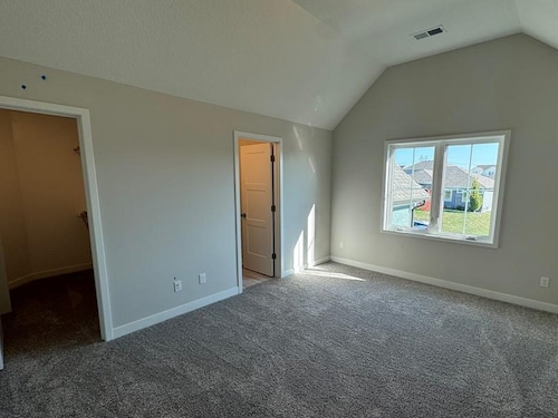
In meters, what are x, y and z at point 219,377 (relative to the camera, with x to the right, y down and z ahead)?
(-0.44, 1.29, 2.22)

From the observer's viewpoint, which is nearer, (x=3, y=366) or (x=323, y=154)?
(x=3, y=366)

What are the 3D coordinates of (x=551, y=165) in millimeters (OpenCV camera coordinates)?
(2954, -467, 2904)

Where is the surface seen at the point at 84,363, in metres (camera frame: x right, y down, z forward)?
(-1.55, 1.26, 2.47)

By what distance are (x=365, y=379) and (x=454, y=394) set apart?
618 mm

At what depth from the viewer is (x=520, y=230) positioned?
3130 millimetres

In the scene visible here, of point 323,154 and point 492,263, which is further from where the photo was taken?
point 323,154

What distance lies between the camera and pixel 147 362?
96.5 inches

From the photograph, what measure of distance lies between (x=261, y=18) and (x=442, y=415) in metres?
3.37

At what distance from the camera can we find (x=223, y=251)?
367 cm

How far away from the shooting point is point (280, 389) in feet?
6.69

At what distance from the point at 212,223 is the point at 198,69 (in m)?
1.61

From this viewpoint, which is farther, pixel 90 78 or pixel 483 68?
pixel 483 68

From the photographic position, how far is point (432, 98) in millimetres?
3741

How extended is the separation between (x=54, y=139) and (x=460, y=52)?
19.0 feet

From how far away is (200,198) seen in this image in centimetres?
339

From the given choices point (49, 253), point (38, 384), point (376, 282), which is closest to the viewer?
point (38, 384)

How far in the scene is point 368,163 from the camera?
451cm

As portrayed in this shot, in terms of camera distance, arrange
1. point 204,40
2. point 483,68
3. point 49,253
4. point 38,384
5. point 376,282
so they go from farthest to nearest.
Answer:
point 49,253
point 376,282
point 483,68
point 204,40
point 38,384

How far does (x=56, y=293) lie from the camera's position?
13.3 ft

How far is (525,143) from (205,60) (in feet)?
11.5

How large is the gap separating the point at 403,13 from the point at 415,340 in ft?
10.1

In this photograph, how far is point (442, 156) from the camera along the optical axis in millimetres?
3748
